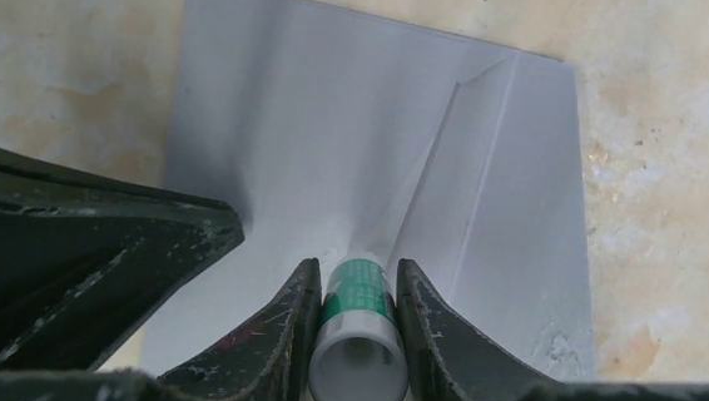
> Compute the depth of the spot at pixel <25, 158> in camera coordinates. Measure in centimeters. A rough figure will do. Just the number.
15
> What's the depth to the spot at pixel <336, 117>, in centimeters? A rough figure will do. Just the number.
18
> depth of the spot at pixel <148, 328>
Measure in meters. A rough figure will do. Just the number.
0.21
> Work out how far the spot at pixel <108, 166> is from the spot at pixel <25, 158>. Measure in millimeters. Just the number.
50
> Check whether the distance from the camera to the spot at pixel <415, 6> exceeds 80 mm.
yep
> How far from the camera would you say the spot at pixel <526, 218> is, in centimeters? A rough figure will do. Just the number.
18
